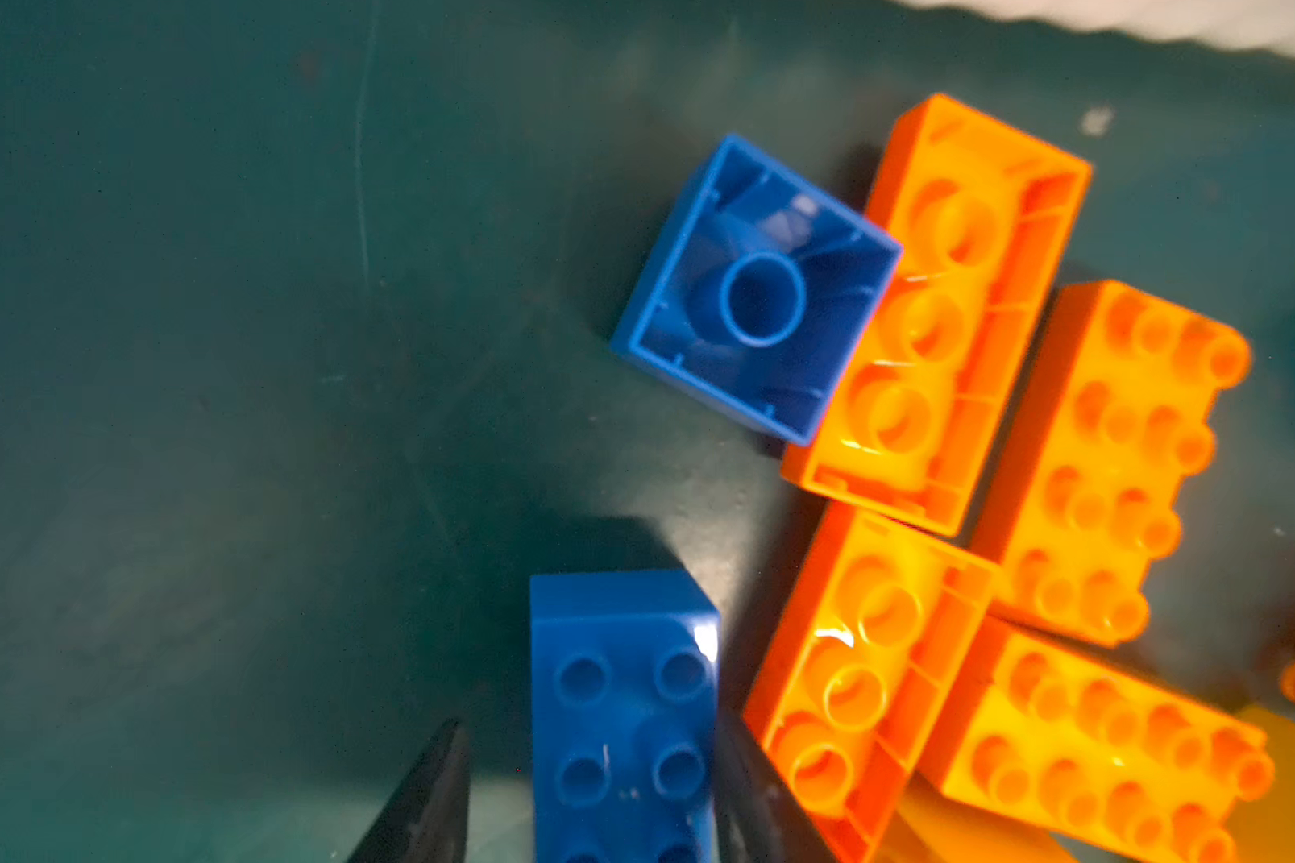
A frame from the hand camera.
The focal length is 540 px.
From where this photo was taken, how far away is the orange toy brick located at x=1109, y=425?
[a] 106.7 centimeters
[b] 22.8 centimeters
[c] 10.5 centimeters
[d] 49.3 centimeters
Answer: c
